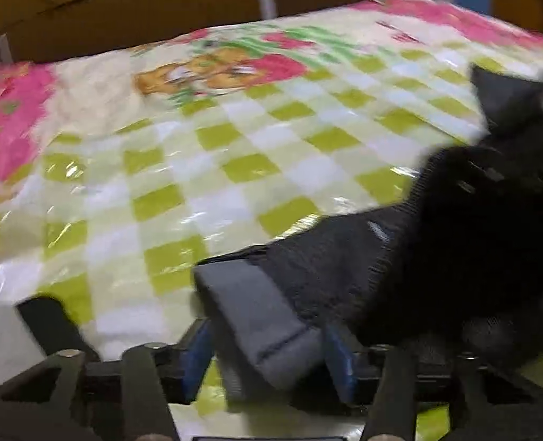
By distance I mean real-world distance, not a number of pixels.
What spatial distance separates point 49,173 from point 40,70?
81.9 centimetres

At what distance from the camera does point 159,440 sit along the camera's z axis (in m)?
0.060

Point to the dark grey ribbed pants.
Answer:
(468, 239)

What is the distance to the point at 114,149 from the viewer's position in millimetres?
511

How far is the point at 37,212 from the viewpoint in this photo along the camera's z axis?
0.383m

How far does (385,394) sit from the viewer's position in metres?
0.073

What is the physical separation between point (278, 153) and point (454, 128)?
23.8cm

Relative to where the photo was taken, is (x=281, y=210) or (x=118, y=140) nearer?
(x=281, y=210)

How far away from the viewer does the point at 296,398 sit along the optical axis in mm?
230

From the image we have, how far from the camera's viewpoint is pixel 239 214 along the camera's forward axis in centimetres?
38.2

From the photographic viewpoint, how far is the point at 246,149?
491 mm

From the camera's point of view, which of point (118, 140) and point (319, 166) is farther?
point (118, 140)

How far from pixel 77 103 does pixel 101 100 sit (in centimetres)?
5.8

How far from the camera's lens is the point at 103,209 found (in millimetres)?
427

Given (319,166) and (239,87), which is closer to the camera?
(319,166)

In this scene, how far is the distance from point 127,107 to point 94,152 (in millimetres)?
236

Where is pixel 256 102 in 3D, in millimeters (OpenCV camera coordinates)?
(-23, -188, 610)

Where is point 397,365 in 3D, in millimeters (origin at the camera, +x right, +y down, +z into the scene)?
(29, 33, 84)
